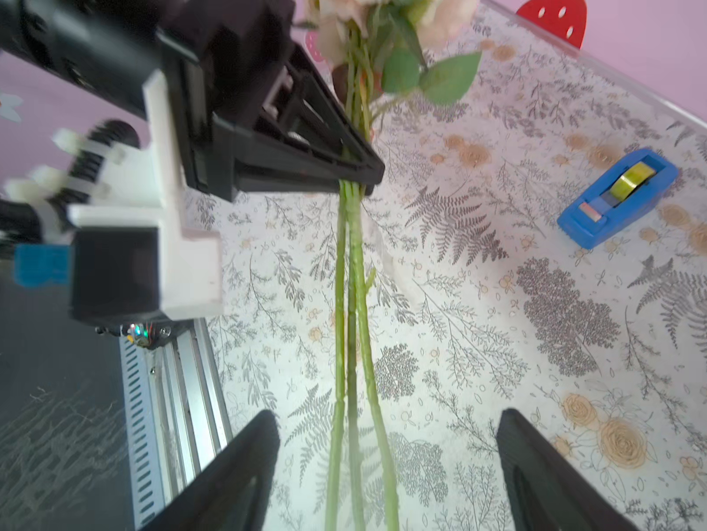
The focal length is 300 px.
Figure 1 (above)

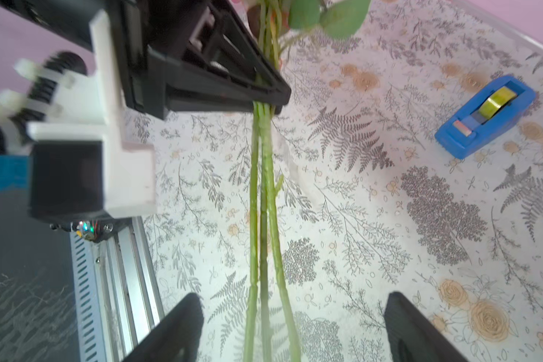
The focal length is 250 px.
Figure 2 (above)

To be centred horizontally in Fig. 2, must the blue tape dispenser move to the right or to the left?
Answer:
left
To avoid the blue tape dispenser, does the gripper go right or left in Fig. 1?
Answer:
left
